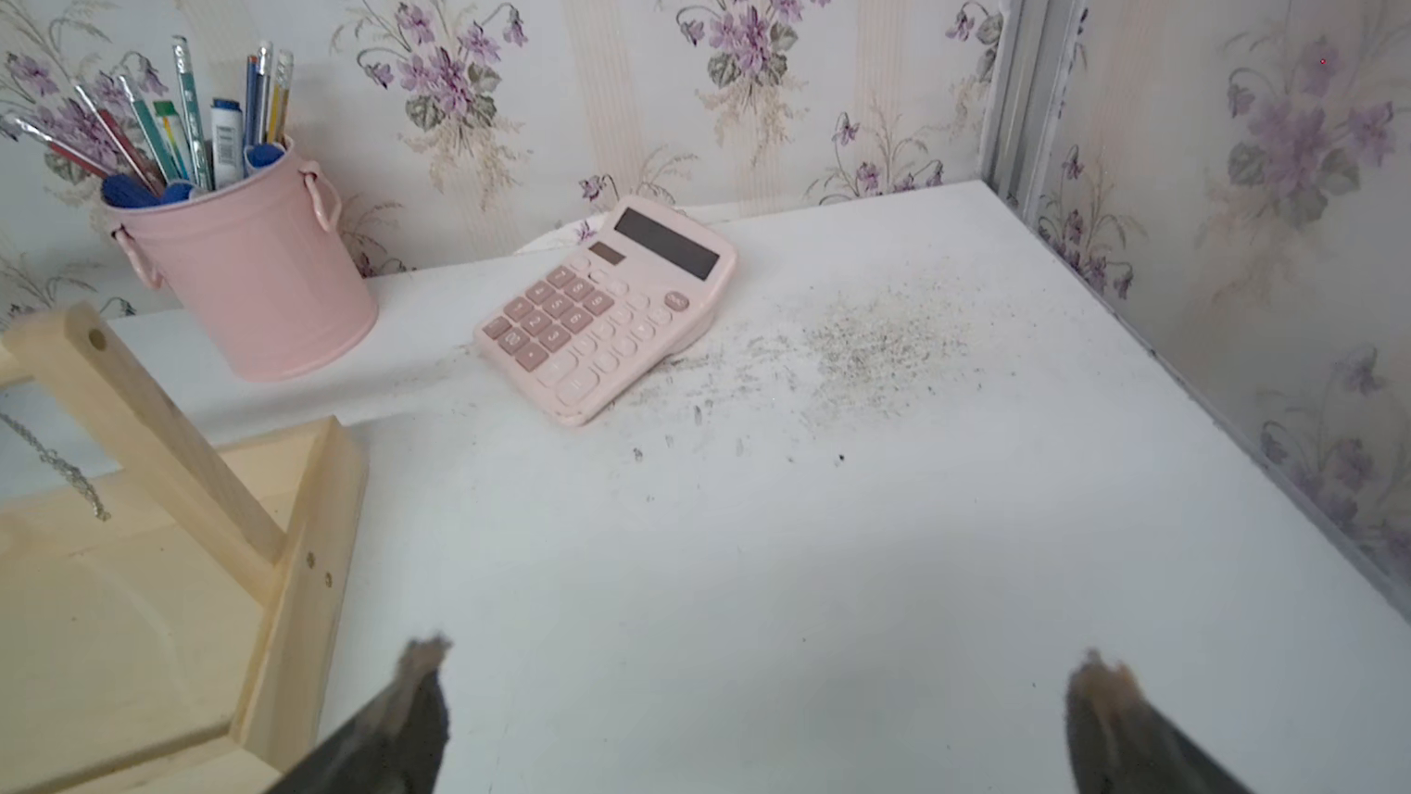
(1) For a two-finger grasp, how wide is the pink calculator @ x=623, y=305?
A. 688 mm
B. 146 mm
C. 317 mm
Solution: B
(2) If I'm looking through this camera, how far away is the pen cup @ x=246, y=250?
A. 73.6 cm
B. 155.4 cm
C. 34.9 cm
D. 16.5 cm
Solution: C
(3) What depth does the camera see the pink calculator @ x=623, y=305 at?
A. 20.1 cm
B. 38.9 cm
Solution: B
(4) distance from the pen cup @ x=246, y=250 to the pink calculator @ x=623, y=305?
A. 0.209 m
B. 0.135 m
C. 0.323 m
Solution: A
